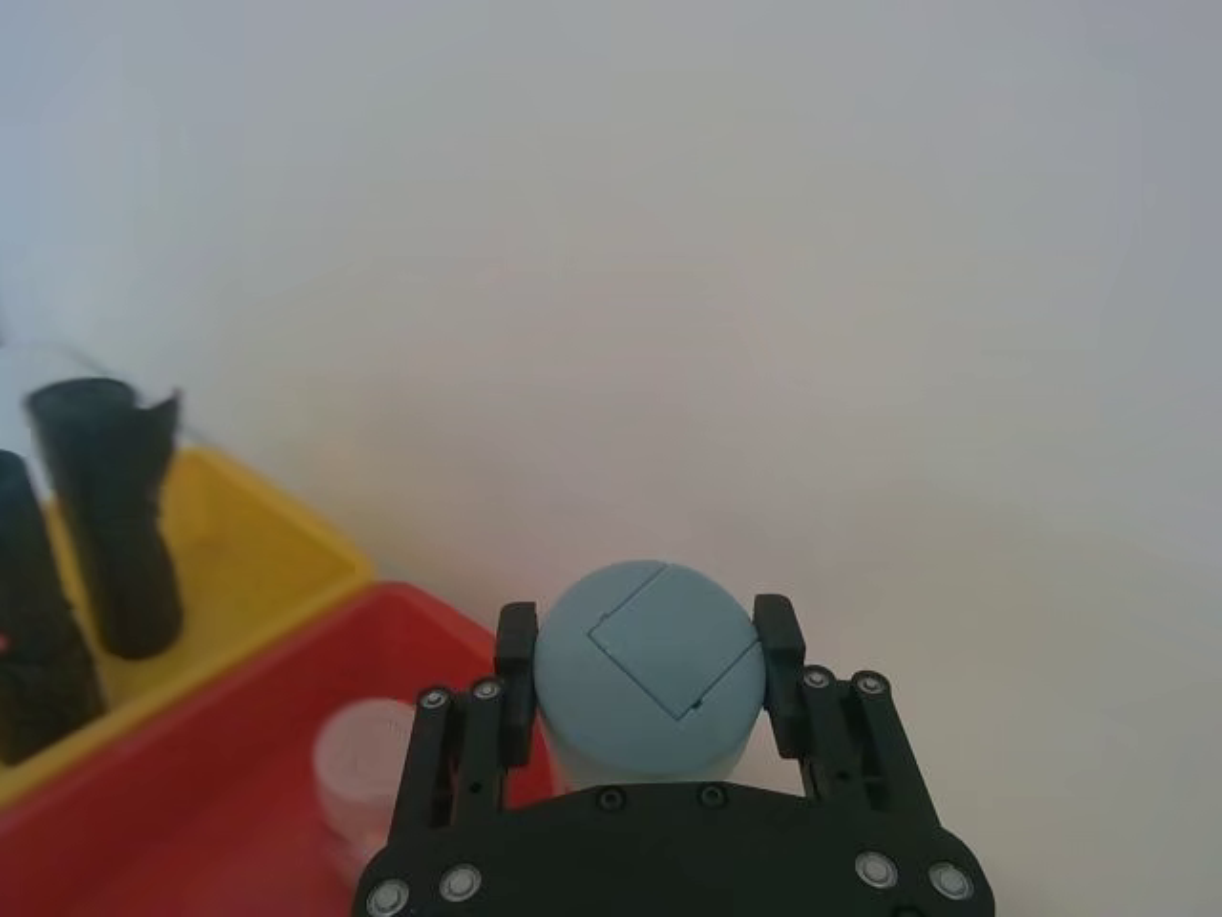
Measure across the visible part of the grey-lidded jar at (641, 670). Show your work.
Real span ≈ 4.6 cm
Edge pixels: (535, 673), (764, 667)
Apparent span = √((764 − 535)² + (673 − 667)²) = 229 px
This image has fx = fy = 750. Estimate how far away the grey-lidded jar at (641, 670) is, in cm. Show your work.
Distance from the camera = focal length × real span ÷ apparent span = 750 × 4.6 ÷ 229 = 15.1 cm
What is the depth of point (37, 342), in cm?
60.7
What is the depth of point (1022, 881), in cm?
32.1
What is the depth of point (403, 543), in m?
0.496
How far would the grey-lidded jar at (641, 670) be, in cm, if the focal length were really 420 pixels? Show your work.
Distance from the camera = focal length × real span ÷ apparent span = 420 × 4.6 ÷ 229 = 8.4 cm
